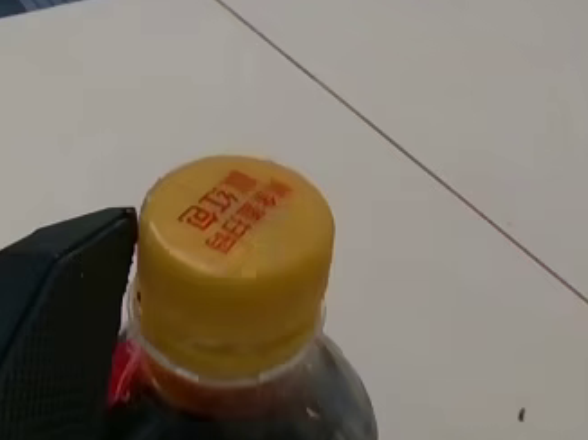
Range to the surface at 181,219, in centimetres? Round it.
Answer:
That's 9 centimetres.
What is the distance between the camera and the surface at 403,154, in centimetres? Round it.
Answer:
Roughly 43 centimetres from the viewpoint.
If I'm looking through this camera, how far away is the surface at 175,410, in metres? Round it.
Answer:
Close to 0.10 metres.
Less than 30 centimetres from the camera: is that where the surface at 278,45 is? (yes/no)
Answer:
no
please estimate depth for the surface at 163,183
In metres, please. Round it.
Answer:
I'd say 0.10 metres.
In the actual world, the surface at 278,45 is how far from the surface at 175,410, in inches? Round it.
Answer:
19 inches
